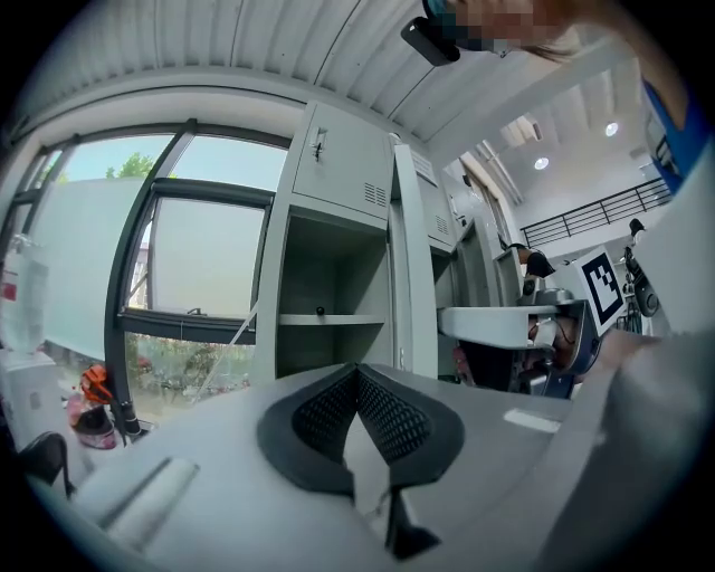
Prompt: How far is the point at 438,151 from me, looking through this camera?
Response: about 54.2 inches

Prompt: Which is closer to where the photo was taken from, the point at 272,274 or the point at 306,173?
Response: the point at 272,274

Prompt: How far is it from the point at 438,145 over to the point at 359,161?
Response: about 65.6 inches

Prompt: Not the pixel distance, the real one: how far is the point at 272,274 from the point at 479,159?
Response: about 235.0 inches

